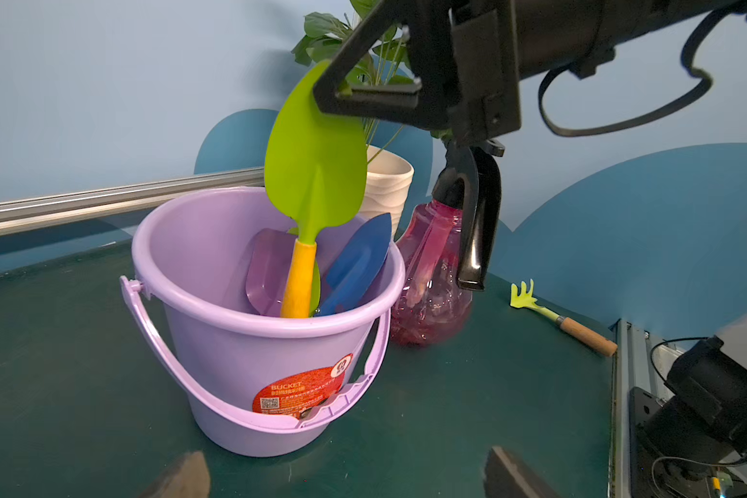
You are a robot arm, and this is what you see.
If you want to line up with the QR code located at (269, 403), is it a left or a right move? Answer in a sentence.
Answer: To center on the QR code located at (269, 403), the arm must translate left.
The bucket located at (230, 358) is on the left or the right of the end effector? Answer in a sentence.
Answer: To grasp the bucket located at (230, 358), the jaws have to slide left.
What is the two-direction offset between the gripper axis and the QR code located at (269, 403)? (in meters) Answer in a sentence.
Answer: The sideways and vertical offset from the gripper's axis to the QR code located at (269, 403) is 0.055 m to the left and 0.094 m down.
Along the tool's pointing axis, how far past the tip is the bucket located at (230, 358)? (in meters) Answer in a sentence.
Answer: Along the tool axis, the bucket located at (230, 358) sits beyond the tool tip by 0.095 m.
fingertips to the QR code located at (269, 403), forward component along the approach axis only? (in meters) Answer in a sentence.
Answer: The gripper's remaining advance to be level with the QR code located at (269, 403) is 0.104 m.
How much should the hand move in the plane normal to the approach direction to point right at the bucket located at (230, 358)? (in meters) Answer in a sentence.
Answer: Aligning the claw with the bucket located at (230, 358) in the gripper's frame takes 0.072 m to the left and 0.048 m down.
